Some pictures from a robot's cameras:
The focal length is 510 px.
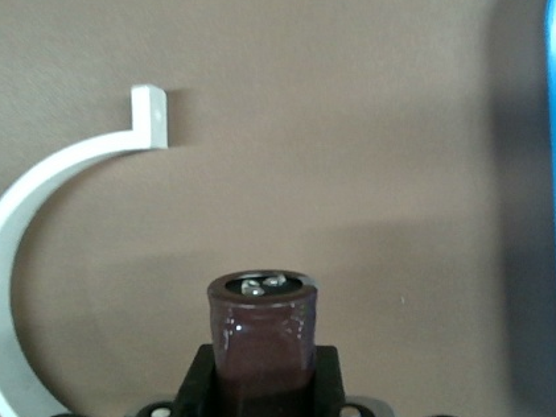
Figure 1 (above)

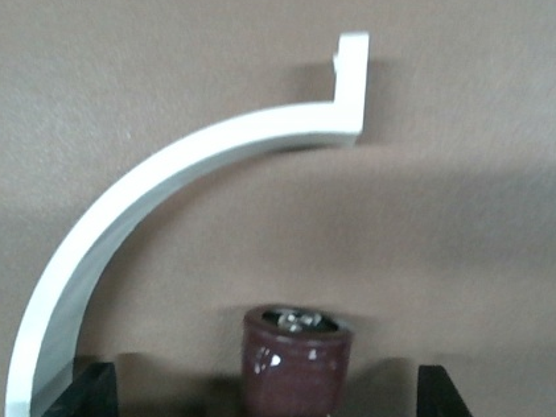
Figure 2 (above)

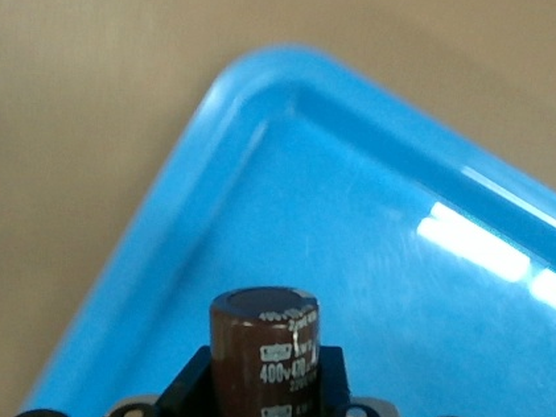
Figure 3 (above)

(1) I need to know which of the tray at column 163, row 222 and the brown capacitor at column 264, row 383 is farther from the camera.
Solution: Between the tray at column 163, row 222 and the brown capacitor at column 264, row 383, the one lying at greater depth is the tray.
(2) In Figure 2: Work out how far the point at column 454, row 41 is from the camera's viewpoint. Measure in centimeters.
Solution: The estimated depth of the point at column 454, row 41 from the camera is 14.7 centimetres.
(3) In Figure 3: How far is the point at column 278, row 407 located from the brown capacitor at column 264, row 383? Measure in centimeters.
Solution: The 3D distance between the point at column 278, row 407 and the brown capacitor at column 264, row 383 comes to 0.7 centimetres.
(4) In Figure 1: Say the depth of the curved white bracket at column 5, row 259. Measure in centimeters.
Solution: From where the picture was taken, the curved white bracket at column 5, row 259 is about 23.2 centimetres away.
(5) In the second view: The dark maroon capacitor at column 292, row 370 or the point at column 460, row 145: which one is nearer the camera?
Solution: Of the two, the dark maroon capacitor at column 292, row 370 and the point at column 460, row 145, the one nearest the camera is the dark maroon capacitor at column 292, row 370.
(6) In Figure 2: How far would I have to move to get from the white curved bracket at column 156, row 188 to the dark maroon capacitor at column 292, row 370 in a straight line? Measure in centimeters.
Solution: The actual distance between the white curved bracket at column 156, row 188 and the dark maroon capacitor at column 292, row 370 is close to 5.7 centimetres.
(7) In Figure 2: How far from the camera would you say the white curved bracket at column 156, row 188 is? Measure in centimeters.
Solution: From the look of it, the white curved bracket at column 156, row 188 is 13.0 centimetres from the camera.
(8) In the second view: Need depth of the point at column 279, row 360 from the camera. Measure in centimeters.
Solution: The photo places the point at column 279, row 360 at a depth of 12.9 centimetres.
